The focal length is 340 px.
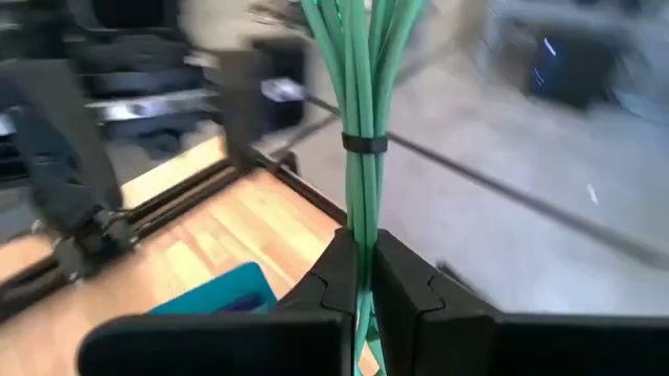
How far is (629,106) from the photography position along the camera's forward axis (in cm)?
236.2

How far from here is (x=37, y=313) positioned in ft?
1.876

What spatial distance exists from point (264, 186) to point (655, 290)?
5.610 ft

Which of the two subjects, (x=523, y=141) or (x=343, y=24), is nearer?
(x=343, y=24)

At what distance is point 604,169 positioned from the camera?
1959mm

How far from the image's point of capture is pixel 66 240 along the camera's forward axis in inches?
23.88

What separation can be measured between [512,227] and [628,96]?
1.605 metres

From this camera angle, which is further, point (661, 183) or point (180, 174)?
point (661, 183)

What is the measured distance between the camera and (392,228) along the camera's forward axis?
173.9cm

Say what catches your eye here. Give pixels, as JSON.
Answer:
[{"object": "black tie", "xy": [363, 143]}]

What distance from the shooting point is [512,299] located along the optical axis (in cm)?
142.7

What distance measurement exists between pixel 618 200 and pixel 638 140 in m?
0.649

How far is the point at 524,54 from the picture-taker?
9.097ft

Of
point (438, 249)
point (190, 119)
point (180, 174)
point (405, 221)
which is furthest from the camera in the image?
point (405, 221)

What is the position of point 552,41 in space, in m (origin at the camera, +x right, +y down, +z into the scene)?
(1.491, -0.983, 2.281)

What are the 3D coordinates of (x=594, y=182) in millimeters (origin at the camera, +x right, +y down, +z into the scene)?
(1474, -21, 1895)

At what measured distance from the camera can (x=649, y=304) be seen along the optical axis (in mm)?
1379

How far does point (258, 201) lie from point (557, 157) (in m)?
2.042
